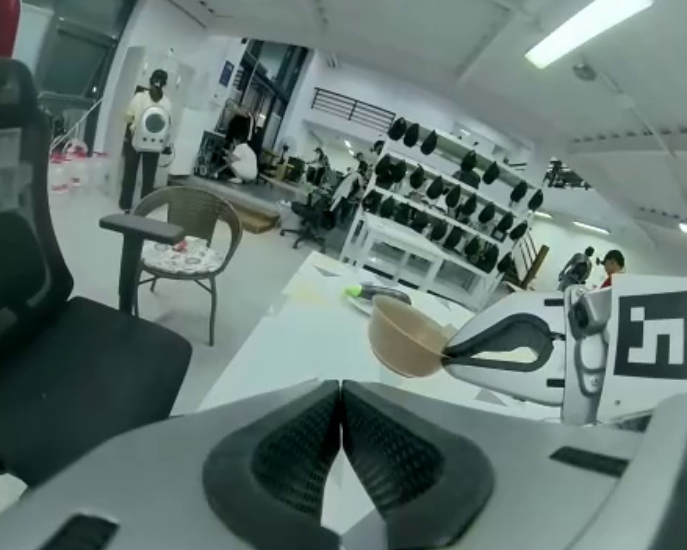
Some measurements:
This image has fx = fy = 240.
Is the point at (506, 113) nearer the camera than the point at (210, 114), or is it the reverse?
the point at (506, 113)
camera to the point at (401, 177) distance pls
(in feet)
7.8 ft
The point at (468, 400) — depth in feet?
1.1 ft
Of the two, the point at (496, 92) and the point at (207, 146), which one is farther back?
the point at (207, 146)
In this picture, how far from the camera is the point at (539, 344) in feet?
0.5 ft
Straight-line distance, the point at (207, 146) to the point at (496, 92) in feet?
15.0 ft
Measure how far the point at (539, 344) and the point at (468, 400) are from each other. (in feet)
0.7 ft
